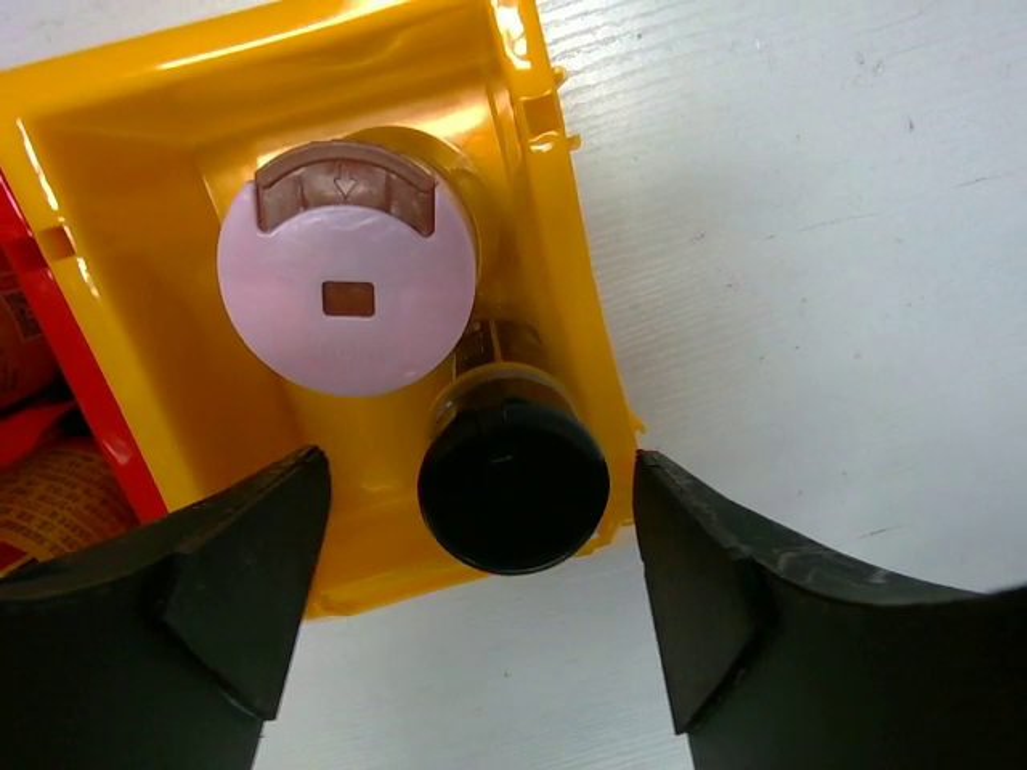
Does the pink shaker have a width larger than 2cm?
yes
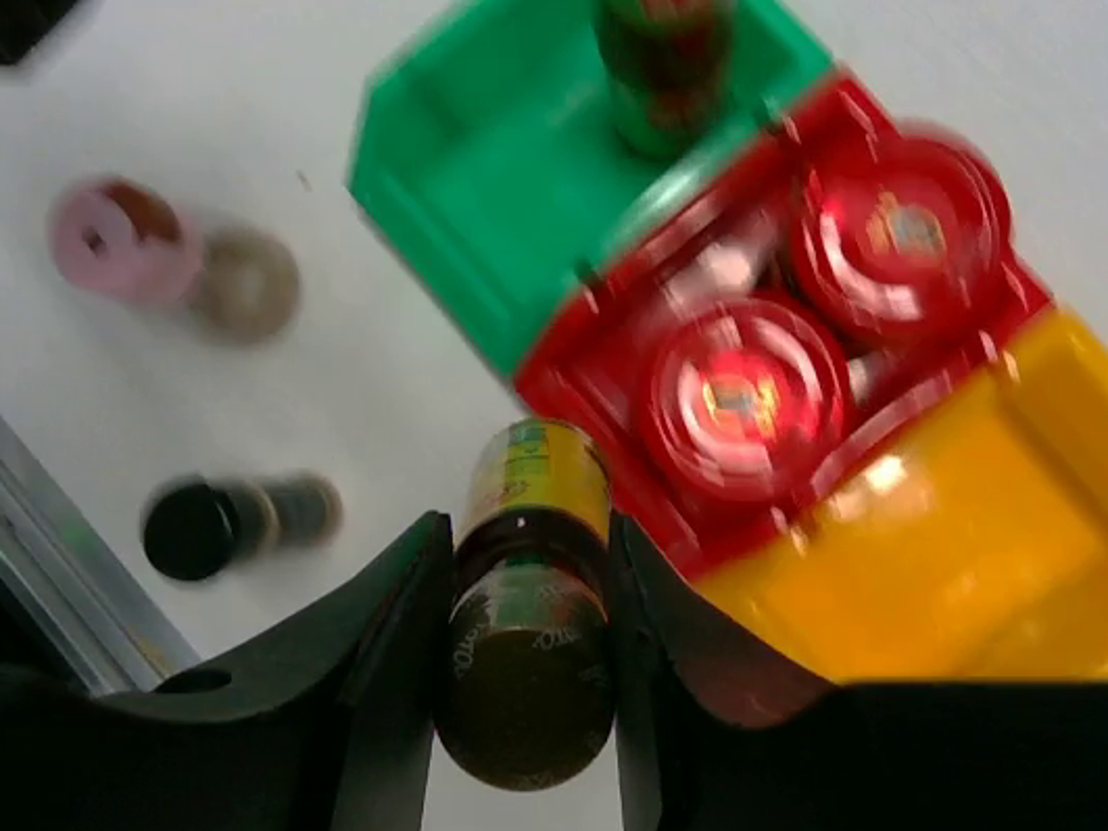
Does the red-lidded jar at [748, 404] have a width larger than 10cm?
no
